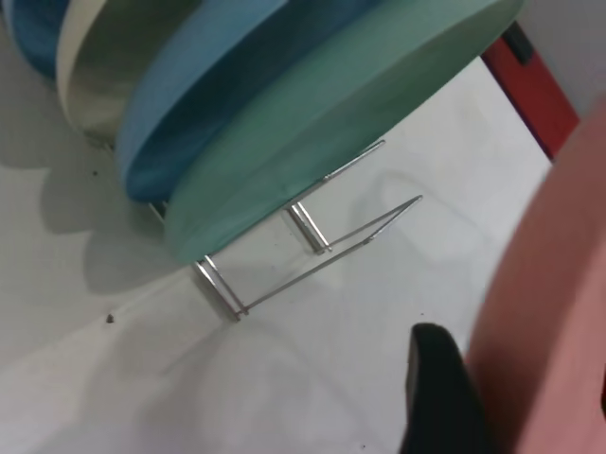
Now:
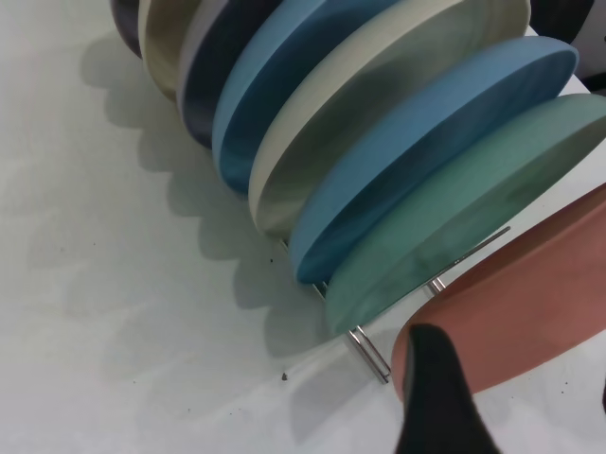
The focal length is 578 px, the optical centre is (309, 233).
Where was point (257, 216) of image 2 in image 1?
[69, 107]
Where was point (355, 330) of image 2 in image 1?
[203, 261]
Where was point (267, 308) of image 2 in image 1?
[90, 233]
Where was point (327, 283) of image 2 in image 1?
[167, 203]
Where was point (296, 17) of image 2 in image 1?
out of view
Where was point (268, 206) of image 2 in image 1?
[85, 99]
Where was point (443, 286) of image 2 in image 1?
[305, 213]
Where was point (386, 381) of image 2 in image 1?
[238, 319]
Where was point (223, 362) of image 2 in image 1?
[25, 302]
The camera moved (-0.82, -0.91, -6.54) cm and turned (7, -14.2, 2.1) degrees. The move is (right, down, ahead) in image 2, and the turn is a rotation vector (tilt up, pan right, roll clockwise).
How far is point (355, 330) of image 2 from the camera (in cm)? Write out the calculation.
Match in image 1: (203, 261)
Lens distortion: small
Without the rotation = (203, 261) rotated by (-7, 14.2, -2.1) degrees = (350, 333)
Disparity in x = 350 − 355 = -5 px, too small to triangulate
Estimated depth ≈ 40.5 cm
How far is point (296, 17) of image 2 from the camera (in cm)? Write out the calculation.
Match in image 1: out of view, so can't triangulate
Estimated depth ≈ 27.0 cm
